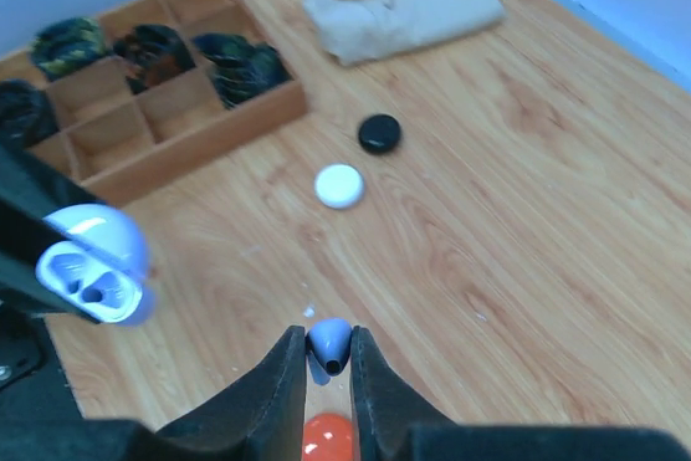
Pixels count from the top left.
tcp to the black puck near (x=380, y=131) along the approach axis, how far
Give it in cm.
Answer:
37.6
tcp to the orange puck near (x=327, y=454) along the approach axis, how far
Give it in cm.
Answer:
6.0
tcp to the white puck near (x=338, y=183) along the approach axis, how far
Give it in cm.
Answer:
31.4
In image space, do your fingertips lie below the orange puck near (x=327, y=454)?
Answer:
no
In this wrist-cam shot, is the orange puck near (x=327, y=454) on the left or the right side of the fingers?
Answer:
left
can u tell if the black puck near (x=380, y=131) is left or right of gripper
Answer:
right
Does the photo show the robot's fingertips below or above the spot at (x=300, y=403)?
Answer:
above
